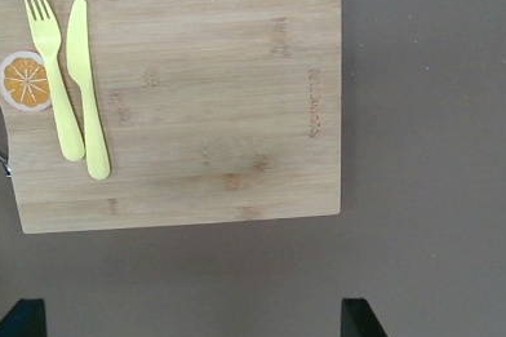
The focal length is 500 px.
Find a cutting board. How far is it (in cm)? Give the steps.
Position in the image: (217, 72)
Opposite edges: (2, 114), (340, 95)
Apparent span = √((340 − 2)² + (114 − 95)²) = 339 px
Real span ≈ 32.2 cm
Depth = focal length × real span ÷ apparent span = 500 × 32.2 ÷ 339 = 47.5 cm
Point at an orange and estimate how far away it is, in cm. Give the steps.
Position in the image: (22, 75)
Opposite edges: (18, 52), (28, 111)
Apparent span = √((28 − 18)² + (111 − 52)²) = 60 px
Real span ≈ 5.5 cm
Depth = focal length × real span ÷ apparent span = 500 × 5.5 ÷ 60 = 45.8 cm
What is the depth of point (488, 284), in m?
0.56
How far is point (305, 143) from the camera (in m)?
0.49
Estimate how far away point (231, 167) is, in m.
0.50
